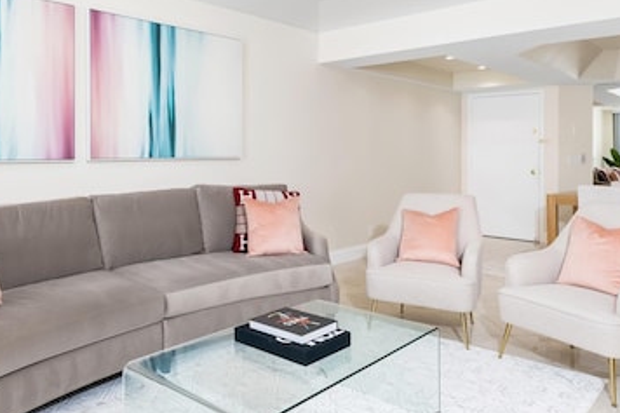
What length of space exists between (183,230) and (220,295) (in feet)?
2.44

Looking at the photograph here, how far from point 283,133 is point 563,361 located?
9.08 ft

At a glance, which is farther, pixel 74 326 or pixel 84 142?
pixel 84 142

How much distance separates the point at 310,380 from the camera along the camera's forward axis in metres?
1.96

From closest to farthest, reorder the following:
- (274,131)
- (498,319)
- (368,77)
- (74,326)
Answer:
(74,326) < (498,319) < (274,131) < (368,77)

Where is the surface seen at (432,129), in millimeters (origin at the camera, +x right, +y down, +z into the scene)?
(1568, -1016, 7020)

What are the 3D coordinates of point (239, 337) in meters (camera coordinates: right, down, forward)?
(-0.31, 0.55, 2.27)

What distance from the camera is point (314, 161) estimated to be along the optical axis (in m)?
5.16

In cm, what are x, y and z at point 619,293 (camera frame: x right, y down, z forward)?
(154, 42, 288)

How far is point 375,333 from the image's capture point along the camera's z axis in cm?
247

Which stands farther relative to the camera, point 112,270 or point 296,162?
point 296,162

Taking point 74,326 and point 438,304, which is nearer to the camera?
point 74,326

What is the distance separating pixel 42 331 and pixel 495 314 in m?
3.00

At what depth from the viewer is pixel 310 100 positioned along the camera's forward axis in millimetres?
5083

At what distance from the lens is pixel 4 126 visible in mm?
2841

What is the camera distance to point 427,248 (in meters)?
3.61

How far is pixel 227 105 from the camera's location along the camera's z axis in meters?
4.22

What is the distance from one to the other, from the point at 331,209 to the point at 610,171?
4964mm

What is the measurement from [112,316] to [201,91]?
2.13 m

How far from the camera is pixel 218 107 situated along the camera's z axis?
415 cm

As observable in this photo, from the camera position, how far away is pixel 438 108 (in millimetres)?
7137

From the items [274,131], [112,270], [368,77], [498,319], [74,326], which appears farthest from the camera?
[368,77]

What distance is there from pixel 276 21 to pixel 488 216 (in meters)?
4.31
